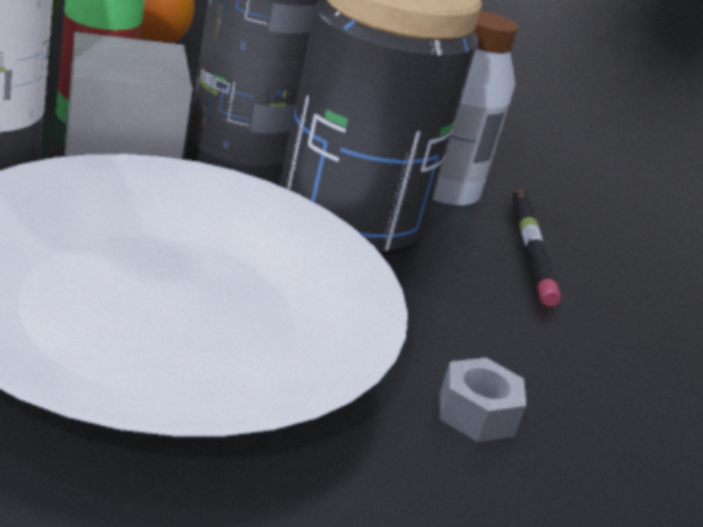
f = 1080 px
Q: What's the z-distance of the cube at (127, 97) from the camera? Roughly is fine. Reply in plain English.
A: 54 cm.
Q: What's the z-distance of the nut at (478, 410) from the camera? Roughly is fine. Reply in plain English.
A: 44 cm.
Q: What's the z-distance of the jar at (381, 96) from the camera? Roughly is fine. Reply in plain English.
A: 51 cm.
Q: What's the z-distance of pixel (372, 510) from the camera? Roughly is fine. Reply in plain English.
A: 40 cm.
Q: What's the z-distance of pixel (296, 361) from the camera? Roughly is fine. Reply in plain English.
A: 46 cm.
